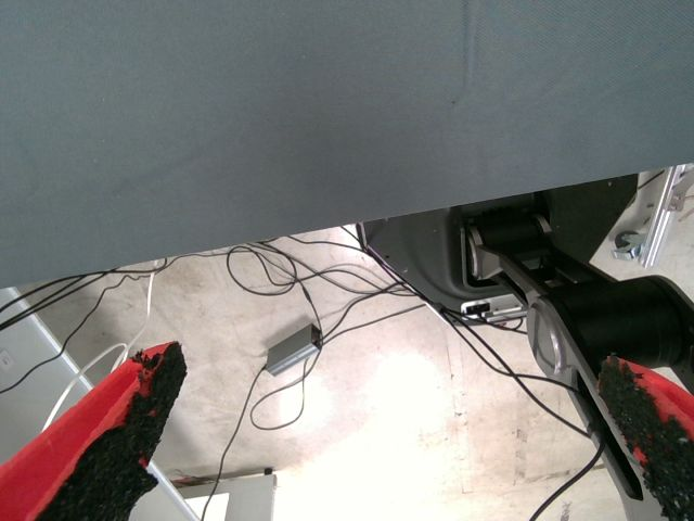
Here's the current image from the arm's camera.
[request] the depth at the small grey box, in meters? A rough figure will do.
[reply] Approximately 1.6 m
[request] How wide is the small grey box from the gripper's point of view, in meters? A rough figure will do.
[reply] Approximately 0.1 m
